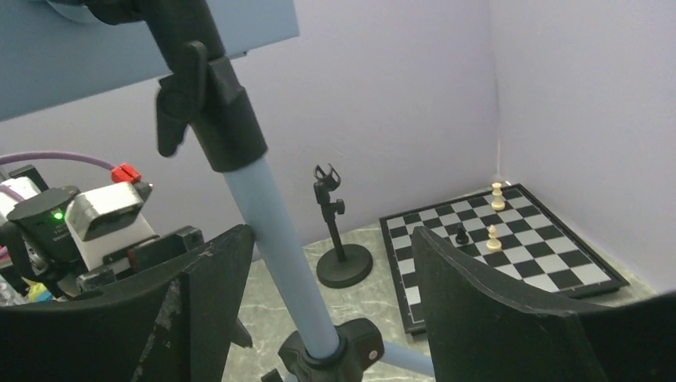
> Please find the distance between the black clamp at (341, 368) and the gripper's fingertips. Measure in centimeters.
My estimate: 8.7 centimeters.
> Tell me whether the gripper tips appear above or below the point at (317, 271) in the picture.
The gripper tips appear above the point at (317, 271) in the picture.
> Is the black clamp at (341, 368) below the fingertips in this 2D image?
Yes.
